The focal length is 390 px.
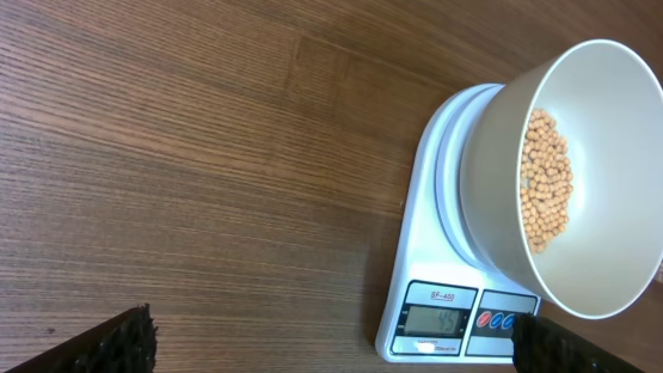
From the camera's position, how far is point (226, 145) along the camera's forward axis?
0.231 meters

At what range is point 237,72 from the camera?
23.4 cm

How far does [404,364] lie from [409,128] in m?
0.175

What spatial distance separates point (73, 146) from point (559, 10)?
407 millimetres

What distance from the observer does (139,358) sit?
89mm

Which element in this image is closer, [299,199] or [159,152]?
[159,152]

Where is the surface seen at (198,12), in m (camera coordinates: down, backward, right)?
(-0.100, -0.226, -0.076)

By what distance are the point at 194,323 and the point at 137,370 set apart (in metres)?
0.144

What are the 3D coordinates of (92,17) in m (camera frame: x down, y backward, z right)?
(-0.087, -0.204, -0.123)

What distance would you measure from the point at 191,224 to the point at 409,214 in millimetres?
141

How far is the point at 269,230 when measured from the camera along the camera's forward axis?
242 mm

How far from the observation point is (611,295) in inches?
9.28

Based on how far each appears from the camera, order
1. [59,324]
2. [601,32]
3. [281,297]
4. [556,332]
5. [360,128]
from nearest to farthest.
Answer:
[556,332] < [59,324] < [281,297] < [360,128] < [601,32]

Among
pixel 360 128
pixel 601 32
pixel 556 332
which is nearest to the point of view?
pixel 556 332

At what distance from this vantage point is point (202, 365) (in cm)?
22.6

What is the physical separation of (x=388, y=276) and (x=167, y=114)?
179mm

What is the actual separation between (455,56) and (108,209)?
263 millimetres

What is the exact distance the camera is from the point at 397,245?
281mm

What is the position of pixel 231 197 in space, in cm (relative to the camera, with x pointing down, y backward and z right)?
(0.7, -23.3, -5.9)

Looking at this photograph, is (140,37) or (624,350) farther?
(624,350)

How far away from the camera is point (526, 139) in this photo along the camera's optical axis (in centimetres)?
26.7

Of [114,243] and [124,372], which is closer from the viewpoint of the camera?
[124,372]

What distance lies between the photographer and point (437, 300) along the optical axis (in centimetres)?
27.2
